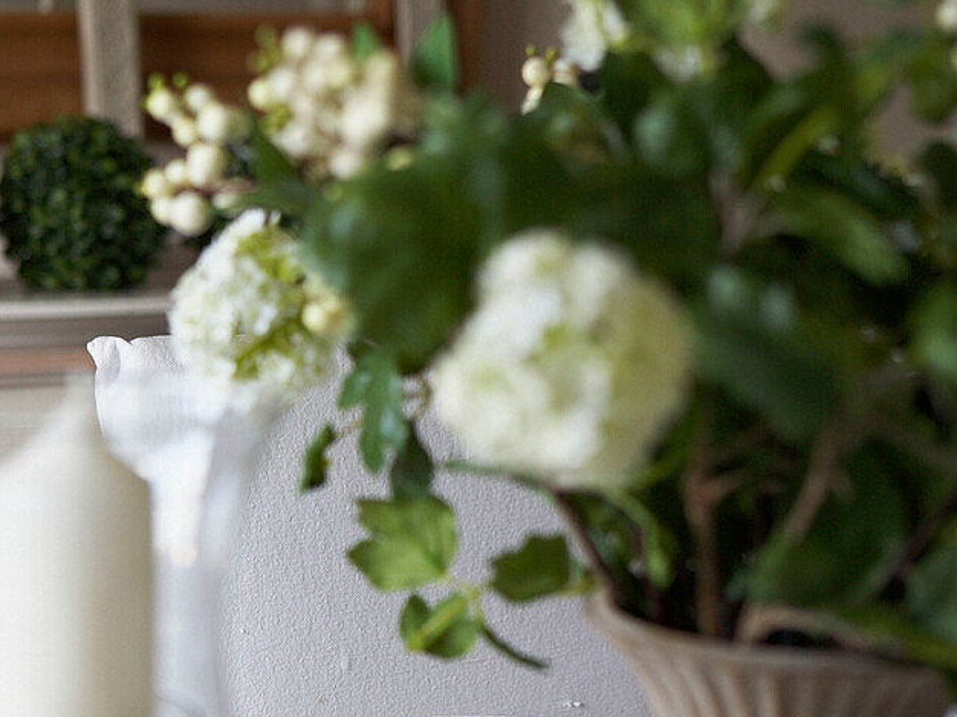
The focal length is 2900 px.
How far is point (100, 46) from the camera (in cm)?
306.6
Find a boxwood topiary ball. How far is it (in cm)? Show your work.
Position in the image: (75, 207)
Edge pixels: (48, 124), (106, 289)
Span in pixels = sqrt((106 - 48)**2 + (289 - 124)**2) = 175 px
Real span ~ 14.9 cm
Depth = focal length * real span / span in pixels = 2900 * 14.9 / 175 = 246.9 cm
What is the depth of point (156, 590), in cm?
100.2
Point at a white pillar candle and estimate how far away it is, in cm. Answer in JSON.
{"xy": [64, 716], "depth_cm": 97.6}
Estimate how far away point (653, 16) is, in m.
0.978
